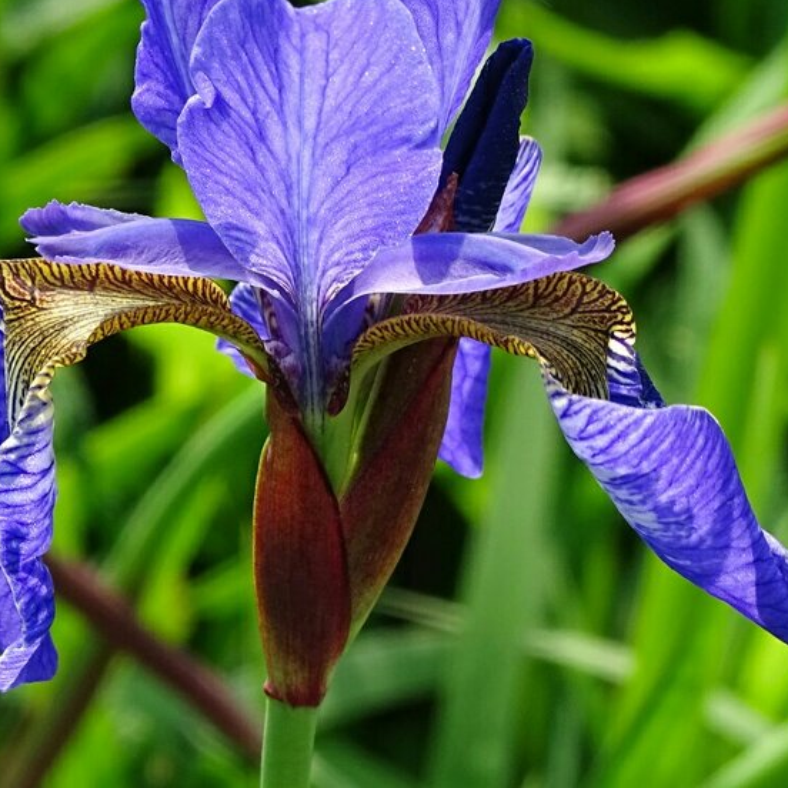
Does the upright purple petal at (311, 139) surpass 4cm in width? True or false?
false
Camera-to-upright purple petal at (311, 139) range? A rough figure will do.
The camera is 24cm from the upright purple petal at (311, 139).
